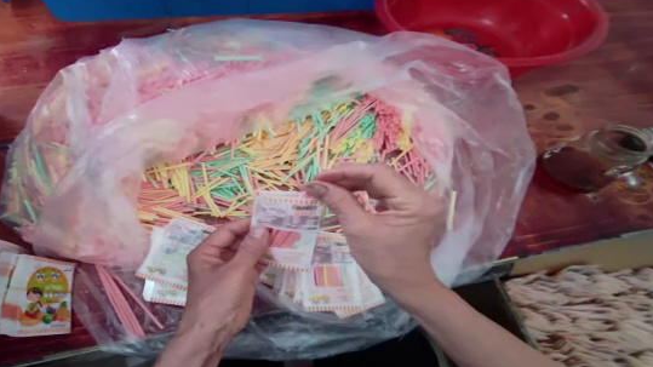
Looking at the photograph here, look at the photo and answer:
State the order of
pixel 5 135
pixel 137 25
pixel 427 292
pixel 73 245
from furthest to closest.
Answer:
pixel 137 25, pixel 5 135, pixel 73 245, pixel 427 292

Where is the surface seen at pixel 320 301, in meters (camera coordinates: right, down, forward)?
(-0.007, 0.158, 0.378)

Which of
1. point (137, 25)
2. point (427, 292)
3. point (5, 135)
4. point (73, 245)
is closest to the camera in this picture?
point (427, 292)

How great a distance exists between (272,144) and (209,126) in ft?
0.314

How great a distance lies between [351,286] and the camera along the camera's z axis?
0.398m

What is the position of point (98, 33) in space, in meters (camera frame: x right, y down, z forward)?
(-0.407, -0.361, 0.633)

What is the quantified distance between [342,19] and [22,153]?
0.641 metres

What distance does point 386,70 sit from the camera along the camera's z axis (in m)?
0.516

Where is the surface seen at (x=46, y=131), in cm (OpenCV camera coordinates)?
(-32.1, -8.3, 38.5)

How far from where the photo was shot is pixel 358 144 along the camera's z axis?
0.547m

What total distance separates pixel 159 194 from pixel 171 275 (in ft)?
0.432

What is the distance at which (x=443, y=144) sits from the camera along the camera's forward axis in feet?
1.796

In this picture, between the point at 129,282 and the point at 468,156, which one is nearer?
the point at 129,282

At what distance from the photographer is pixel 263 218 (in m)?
0.317

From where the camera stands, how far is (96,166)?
12.91 inches

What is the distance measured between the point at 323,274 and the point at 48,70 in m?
0.621

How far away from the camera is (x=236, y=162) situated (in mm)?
490

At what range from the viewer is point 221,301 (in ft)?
0.912

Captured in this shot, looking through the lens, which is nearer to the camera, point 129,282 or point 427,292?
point 427,292

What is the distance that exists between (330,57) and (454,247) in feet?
1.052

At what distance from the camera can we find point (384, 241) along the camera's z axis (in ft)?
0.891

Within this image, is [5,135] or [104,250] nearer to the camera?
[104,250]

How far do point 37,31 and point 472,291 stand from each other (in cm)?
93.6
